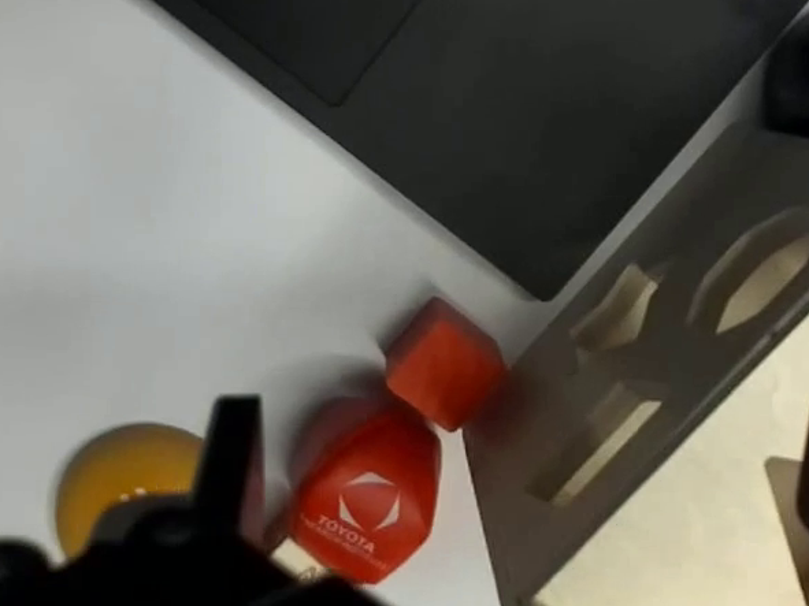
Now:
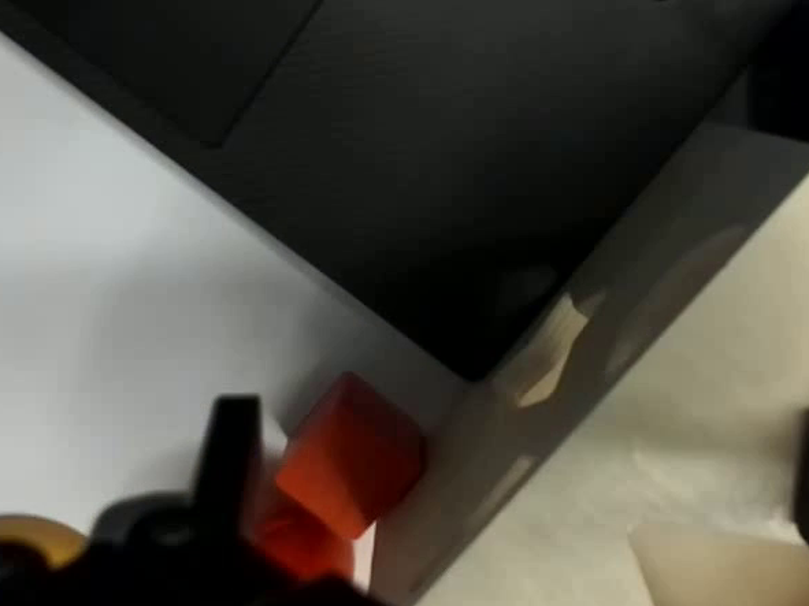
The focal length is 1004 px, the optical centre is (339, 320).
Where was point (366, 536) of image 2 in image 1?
[455, 438]
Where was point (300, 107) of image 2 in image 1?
[410, 72]
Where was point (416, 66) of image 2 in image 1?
[508, 38]
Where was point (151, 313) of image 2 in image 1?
[274, 247]
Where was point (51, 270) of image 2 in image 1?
[189, 210]
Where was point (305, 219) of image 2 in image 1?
[412, 166]
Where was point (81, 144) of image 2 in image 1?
[220, 103]
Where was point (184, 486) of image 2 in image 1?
[296, 395]
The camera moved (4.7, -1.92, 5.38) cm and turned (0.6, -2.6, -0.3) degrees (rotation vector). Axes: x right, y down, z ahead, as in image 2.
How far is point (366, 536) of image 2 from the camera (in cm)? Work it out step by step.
In image 1: (455, 438)
Lens distortion: small
Corrected for the turn = (455, 438) rotated by (-0.6, 2.6, 0.3) degrees = (501, 450)
Parallax in x = 501 - 366 = 135 px
Pixels from centre = 501 - 339 = 162 px
Depth = (focal length × move right - pixels from centre × move ahead) / parallax = (1004 × 4.7 - 162 × 5.38) / 135 = (4718.8 - 871.56) / 135 = 3847.24 / 135 = 28.5 cm
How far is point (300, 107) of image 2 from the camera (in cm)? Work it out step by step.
In image 1: (410, 72)
Lens distortion: small
Corrected for the turn = (410, 72) rotated by (-0.6, 2.6, 0.3) degrees = (457, 83)
Parallax in x = 457 - 300 = 157 px
Pixels from centre = 457 - 339 = 118 px
Depth = (focal length × move right - pixels from centre × move ahead) / parallax = (1004 × 4.7 - 118 × 5.38) / 157 = (4718.8 - 634.84) / 157 = 4083.96 / 157 = 26.0 cm
